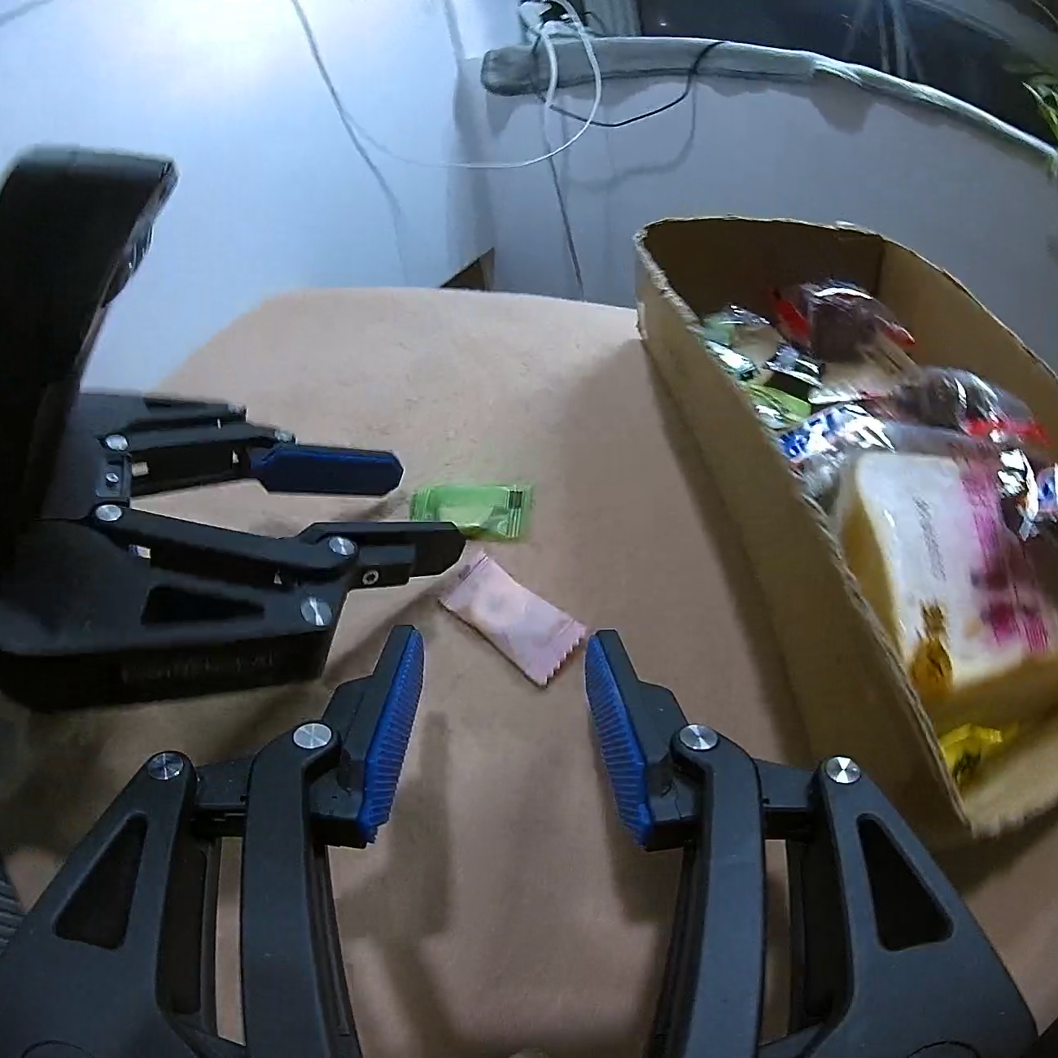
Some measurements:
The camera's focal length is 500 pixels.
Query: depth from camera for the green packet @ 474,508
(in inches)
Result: 7.4 inches
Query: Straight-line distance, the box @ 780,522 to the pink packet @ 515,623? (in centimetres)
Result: 8.6 centimetres
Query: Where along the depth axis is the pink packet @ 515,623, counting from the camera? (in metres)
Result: 0.157 metres
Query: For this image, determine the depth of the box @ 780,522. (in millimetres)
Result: 110 millimetres
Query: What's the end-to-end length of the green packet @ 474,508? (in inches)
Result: 1.8 inches
